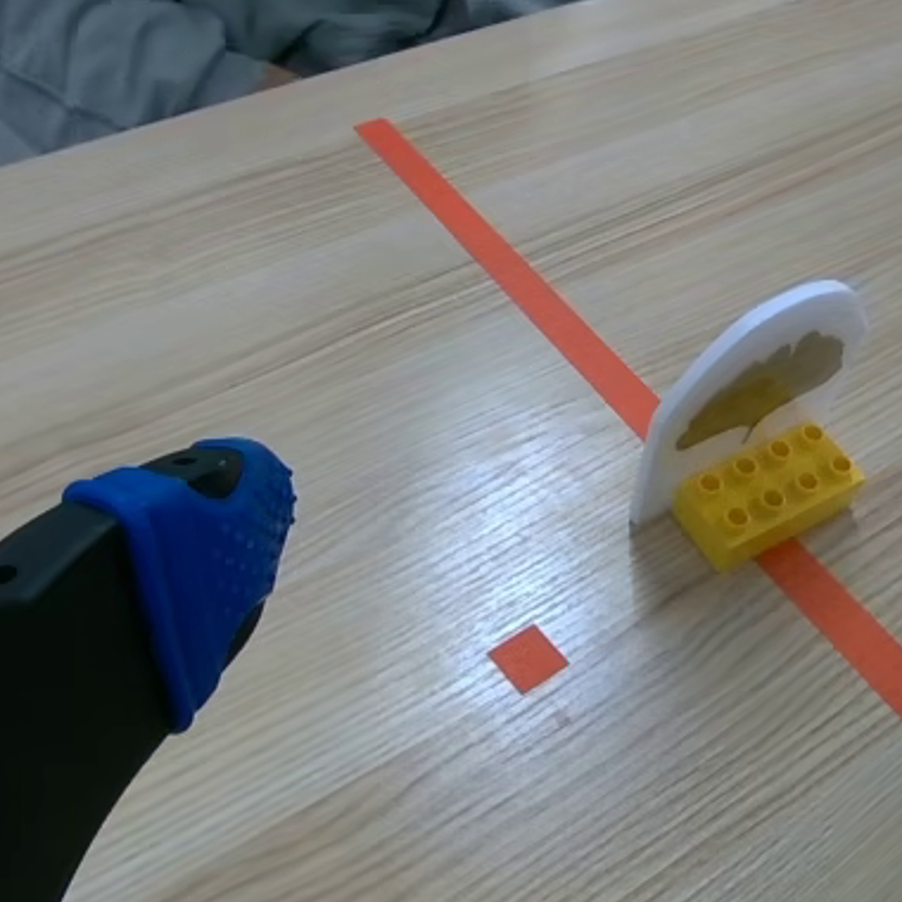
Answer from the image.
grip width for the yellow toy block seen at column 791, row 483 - 3.5 cm
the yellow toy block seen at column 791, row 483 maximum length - 6.5 cm
